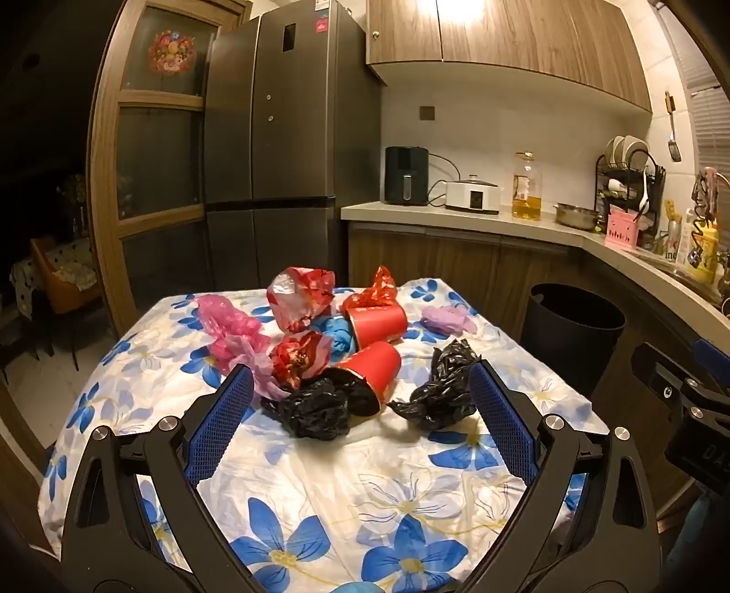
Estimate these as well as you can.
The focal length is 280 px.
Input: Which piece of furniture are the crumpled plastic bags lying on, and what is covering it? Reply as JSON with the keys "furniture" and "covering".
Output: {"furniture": "table", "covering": "white tablecloth with blue flowers"}
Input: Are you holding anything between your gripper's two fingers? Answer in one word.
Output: No
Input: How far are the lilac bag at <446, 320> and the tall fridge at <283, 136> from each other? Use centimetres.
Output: Roughly 92.1 centimetres.
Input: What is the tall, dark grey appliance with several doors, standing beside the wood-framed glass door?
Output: a refrigerator
